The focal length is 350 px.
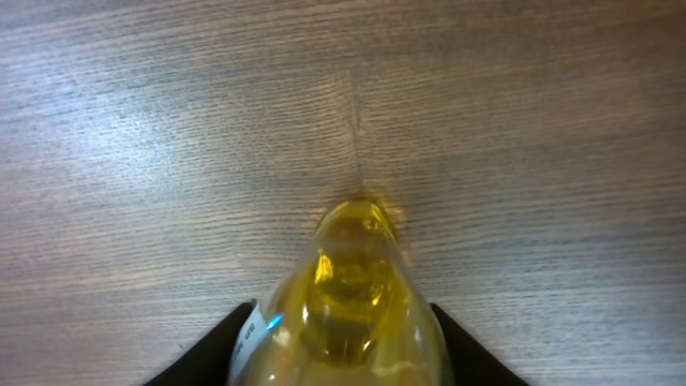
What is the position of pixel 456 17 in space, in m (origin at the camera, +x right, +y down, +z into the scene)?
(0.055, -0.082, 0.163)

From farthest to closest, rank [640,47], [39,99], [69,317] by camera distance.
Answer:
[69,317] > [39,99] > [640,47]

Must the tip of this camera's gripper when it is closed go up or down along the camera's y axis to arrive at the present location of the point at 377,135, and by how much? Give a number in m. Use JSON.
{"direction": "up", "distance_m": 0.064}

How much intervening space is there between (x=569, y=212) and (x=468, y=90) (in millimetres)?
85

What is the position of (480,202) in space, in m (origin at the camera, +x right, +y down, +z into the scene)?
(0.075, 0.005, 0.183)

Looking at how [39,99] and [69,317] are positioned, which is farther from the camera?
[69,317]

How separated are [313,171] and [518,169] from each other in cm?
10.6

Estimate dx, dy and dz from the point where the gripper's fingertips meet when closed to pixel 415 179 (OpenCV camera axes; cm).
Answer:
(4.0, -4.1, 8.8)

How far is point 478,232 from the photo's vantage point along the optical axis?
0.187m

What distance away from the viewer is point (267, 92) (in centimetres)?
17.7

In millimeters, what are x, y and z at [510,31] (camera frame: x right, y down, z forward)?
(81, -76, 163)

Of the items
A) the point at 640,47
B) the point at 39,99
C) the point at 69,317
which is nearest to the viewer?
the point at 640,47

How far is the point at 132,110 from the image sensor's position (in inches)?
7.21

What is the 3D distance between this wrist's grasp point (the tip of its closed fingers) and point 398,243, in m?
0.102

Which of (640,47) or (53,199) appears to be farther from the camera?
(53,199)

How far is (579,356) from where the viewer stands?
0.664ft

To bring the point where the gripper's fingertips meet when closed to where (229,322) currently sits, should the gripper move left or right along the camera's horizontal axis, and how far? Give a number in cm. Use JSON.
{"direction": "left", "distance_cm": 2.5}

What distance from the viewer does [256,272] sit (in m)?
0.201

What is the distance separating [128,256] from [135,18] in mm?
131

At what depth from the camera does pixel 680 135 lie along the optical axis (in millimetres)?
170

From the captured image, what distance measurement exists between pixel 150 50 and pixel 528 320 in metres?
0.252

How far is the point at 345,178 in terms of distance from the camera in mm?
185

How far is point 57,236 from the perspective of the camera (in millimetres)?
204

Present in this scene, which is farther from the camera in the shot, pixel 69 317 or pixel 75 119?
pixel 69 317

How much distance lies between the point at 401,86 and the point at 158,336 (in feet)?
0.681

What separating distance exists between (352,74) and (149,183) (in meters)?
0.126

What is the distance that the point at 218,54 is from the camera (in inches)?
6.84
